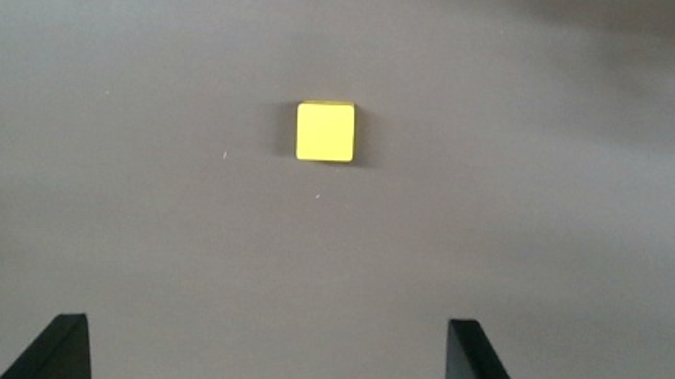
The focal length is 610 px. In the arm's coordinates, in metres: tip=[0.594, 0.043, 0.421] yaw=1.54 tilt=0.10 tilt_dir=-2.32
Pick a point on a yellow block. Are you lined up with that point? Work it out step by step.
Yellow block: at (326, 132)
Spot straight below the gripper: (329, 158)
Offset right in the image ≈ -0.003 m
Offset up in the image ≈ 0.023 m
Image right, in the arm's axes = (cos(yaw), sin(yaw)) = (cos(1.54), sin(1.54)) = (0.031, 1.000)
Image up, in the arm's axes = (-sin(yaw), cos(yaw)) = (-1.000, 0.031)
Move = offset right × image right + offset up × image up = -0.003 × (0.031, 1.000) + 0.023 × (-1.000, 0.031) = (-0.023, -0.002) m
New position = tip + move = (0.594, 0.043) + (-0.023, -0.002) = (0.571, 0.041) m
Distance to move = √((-0.023)² + (-0.002)²) = 0.023 m
Lined up (within 0.02 m)? 0.023 ≥ 0.02, so no
